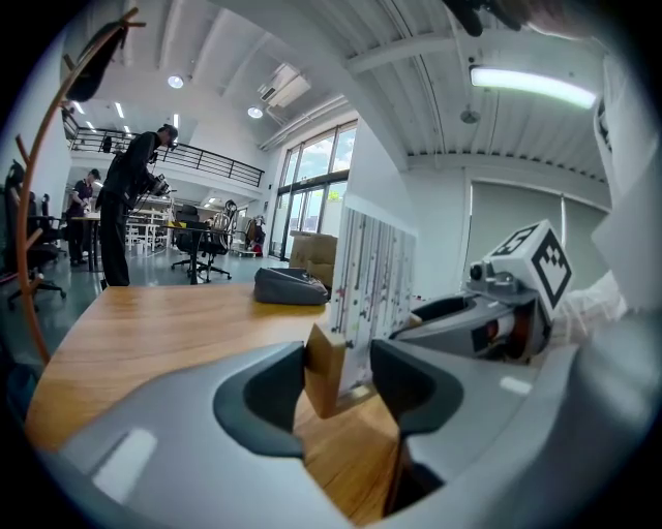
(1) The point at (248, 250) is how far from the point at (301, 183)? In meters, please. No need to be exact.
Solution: approx. 2.7 m
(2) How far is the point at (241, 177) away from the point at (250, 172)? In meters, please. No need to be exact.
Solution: approx. 0.4 m
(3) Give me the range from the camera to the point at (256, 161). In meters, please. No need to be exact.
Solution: approx. 4.9 m
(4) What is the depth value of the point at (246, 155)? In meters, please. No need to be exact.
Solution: approx. 4.6 m
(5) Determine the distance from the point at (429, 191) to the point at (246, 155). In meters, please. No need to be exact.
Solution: approx. 6.0 m
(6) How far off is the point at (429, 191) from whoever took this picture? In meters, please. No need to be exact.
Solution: approx. 2.2 m
